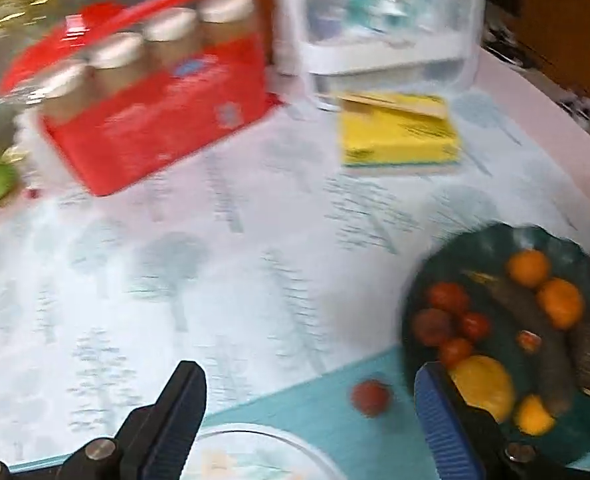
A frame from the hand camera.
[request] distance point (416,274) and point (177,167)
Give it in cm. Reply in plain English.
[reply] 33.8 cm
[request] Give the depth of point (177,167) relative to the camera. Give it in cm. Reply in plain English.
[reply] Point (177,167) sits about 52.1 cm away.
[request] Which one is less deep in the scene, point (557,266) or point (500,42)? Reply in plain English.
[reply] The closer one is point (557,266).
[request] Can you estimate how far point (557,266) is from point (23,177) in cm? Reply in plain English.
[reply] Just about 73.1 cm.
